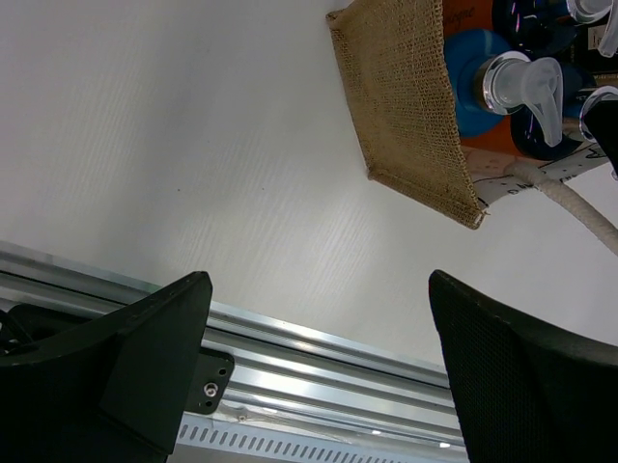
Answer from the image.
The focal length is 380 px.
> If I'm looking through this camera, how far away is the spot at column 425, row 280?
0.400 metres
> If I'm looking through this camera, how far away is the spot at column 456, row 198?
0.217 metres
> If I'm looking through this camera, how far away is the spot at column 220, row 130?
0.309 metres
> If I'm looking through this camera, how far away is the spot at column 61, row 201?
0.300 metres
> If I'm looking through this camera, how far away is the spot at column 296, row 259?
0.360 metres
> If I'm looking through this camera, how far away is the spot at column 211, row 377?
0.375 metres
